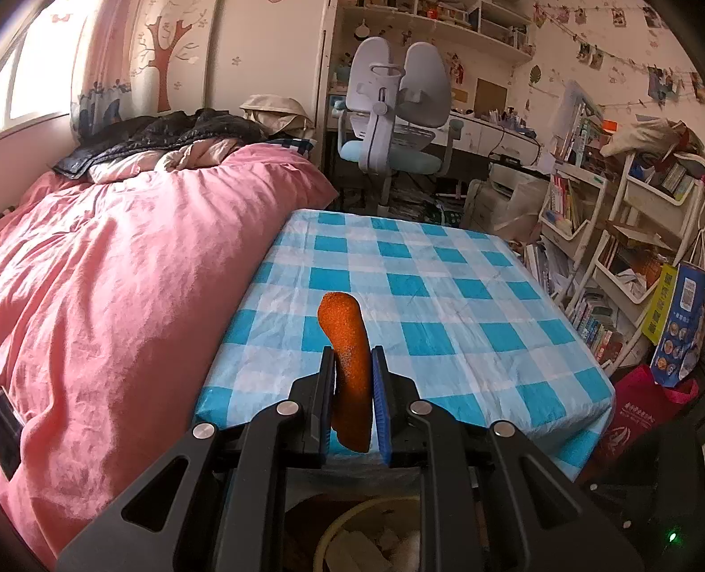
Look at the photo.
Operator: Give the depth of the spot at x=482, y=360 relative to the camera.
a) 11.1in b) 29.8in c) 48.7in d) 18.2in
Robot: a
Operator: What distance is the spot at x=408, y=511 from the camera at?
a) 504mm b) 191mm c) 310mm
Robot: c
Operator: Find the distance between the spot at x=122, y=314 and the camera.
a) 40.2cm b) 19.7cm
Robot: b
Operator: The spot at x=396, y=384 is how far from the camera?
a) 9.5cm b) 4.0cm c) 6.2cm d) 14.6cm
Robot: a
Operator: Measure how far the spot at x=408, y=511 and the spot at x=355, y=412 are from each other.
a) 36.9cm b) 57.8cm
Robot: a
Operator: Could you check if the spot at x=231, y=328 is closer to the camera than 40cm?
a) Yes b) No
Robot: a
